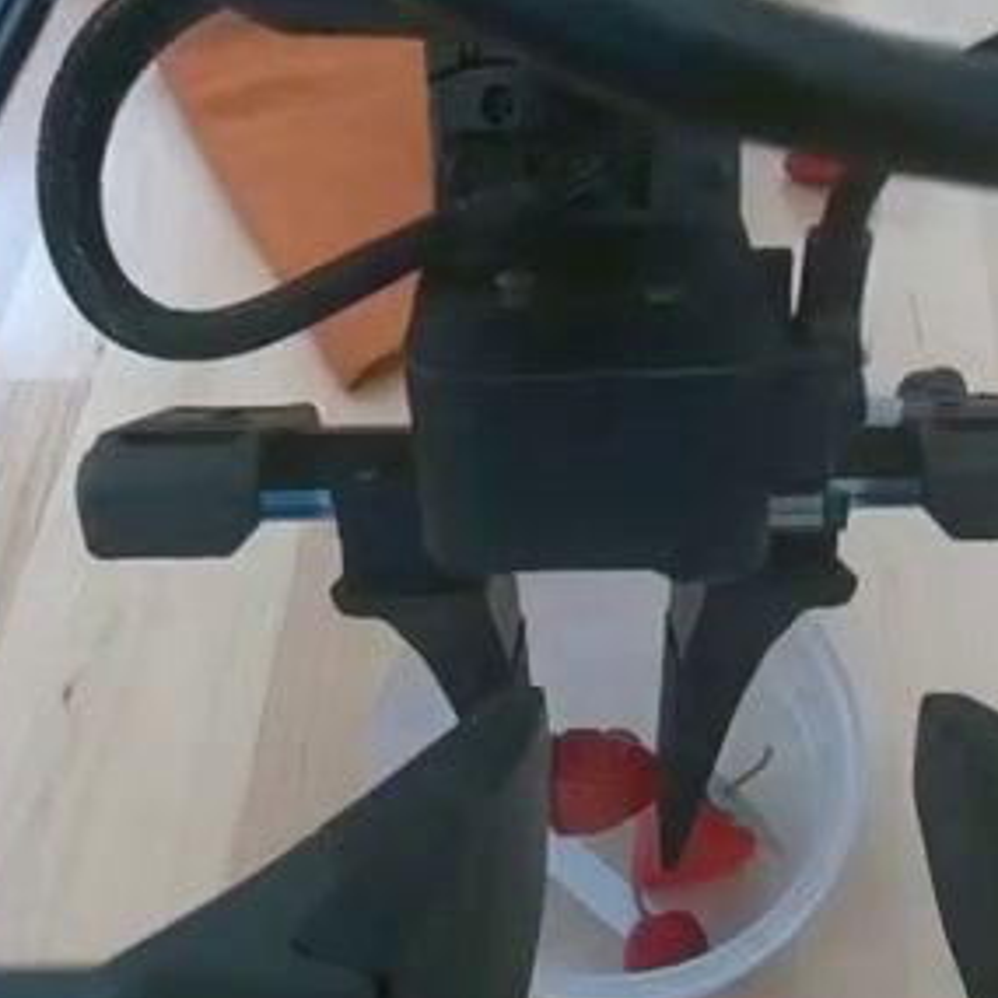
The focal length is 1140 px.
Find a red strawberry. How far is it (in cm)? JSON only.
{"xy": [604, 765], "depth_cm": 24.6}
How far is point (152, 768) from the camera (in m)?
0.337
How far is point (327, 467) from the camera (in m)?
0.197
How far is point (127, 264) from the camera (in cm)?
45.0
